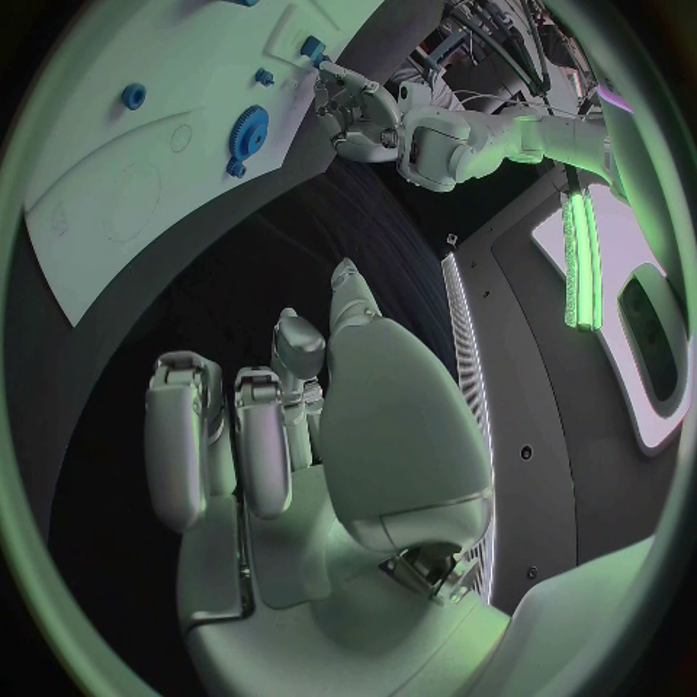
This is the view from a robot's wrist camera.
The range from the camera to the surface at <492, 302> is 1.69 meters.
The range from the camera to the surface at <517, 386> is 1.18 meters.
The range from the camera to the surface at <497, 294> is 1.68 meters.
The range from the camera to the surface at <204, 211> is 0.23 meters.
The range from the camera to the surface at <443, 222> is 2.46 meters.
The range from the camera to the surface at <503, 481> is 0.99 meters.
